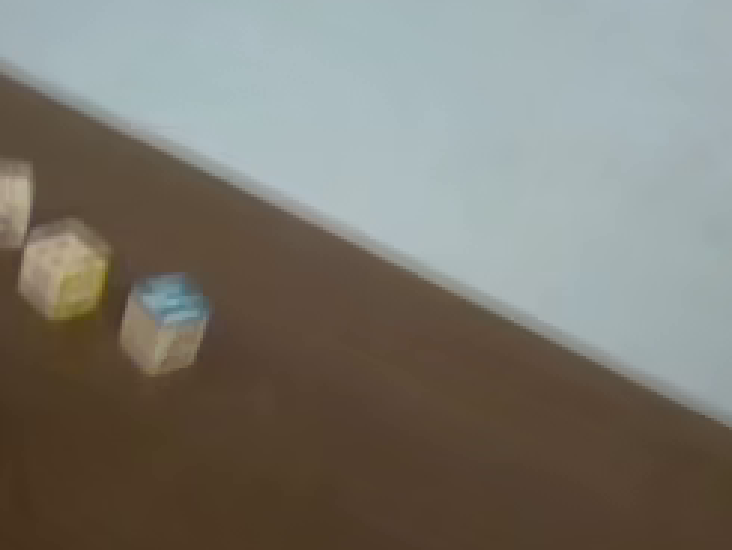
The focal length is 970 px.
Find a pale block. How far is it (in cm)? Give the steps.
Position in the image: (67, 255)
Edge pixels: (22, 262), (104, 276)
Apparent size = √((104 − 22)² + (276 − 262)²) = 83 px
Real size ≈ 4.2 cm
Depth = focal length × real size / apparent size = 970 × 4.2 / 83 = 49.1 cm
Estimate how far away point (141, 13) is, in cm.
65.8
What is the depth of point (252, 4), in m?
0.628
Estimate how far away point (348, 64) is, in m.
0.622
